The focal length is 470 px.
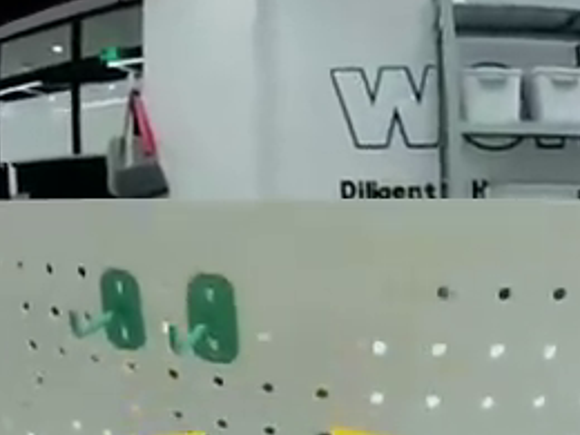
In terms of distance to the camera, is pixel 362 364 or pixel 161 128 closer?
pixel 362 364

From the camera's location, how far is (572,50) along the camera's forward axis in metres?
2.193

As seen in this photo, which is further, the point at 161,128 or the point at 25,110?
the point at 25,110

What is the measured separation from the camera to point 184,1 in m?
2.440

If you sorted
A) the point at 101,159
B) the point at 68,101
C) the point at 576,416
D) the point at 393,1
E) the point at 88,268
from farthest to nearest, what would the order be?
the point at 68,101 > the point at 101,159 > the point at 393,1 > the point at 88,268 > the point at 576,416

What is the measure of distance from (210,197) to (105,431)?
90.47 inches

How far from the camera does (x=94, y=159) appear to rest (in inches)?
126.48

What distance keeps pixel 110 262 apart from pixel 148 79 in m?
2.563

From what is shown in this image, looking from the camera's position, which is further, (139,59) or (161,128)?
(139,59)

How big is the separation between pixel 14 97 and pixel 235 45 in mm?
2581

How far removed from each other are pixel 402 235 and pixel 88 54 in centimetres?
394.1

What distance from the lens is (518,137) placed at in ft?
7.752

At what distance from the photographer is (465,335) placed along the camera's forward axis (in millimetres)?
187

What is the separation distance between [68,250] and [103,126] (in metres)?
3.572

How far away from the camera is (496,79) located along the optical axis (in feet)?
6.066

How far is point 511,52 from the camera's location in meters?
2.288

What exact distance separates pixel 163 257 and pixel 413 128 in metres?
2.452

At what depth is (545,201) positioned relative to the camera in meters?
0.171

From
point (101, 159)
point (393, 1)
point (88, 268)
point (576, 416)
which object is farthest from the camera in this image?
point (101, 159)

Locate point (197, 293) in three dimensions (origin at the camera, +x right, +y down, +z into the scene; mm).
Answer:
(-43, 36, 217)

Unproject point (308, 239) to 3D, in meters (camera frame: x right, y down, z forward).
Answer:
(0.008, 0.009, 0.199)

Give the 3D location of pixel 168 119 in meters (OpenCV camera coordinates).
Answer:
(-0.675, -0.549, 2.536)

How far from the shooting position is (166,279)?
0.221 metres
